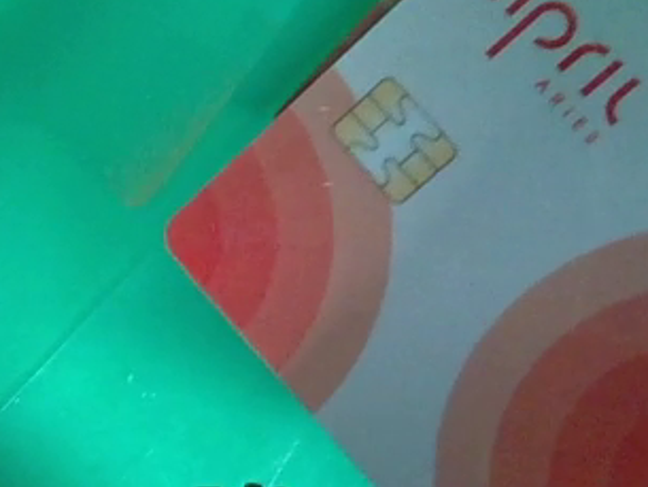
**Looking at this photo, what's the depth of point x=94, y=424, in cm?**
11.8

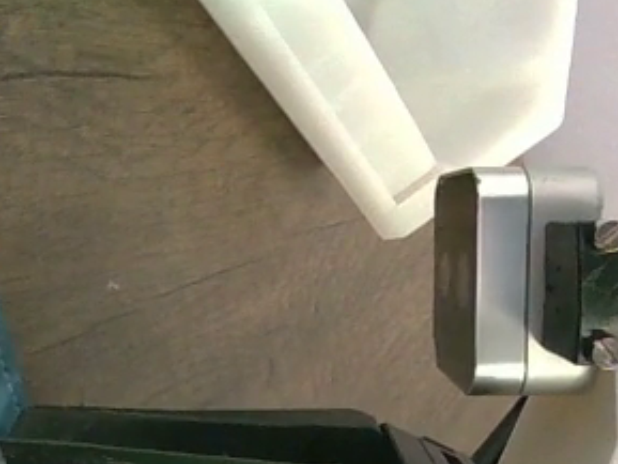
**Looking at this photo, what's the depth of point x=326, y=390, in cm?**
29.8

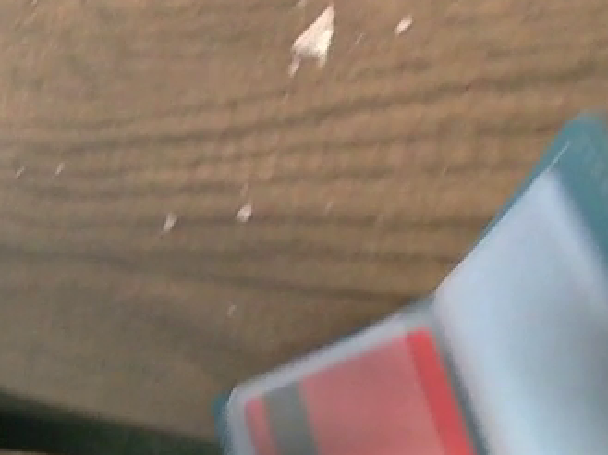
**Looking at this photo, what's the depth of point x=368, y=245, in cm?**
19.9

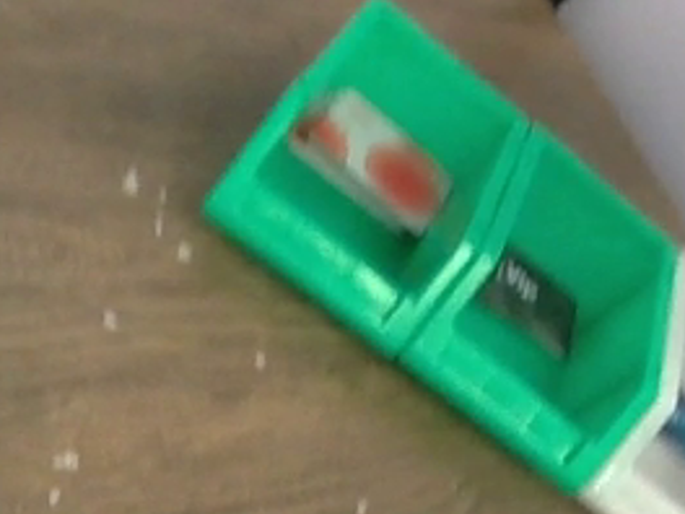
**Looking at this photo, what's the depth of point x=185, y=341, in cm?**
47.5

